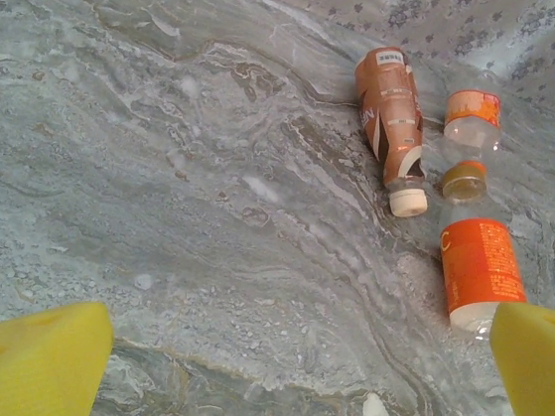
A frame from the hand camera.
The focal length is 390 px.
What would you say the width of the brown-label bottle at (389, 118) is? Roughly 52 mm.
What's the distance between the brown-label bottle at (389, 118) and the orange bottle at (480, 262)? Looks like 146 mm.
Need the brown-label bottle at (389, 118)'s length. It comes to about 167 mm.
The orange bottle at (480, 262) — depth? It's roughly 306 mm from the lens.
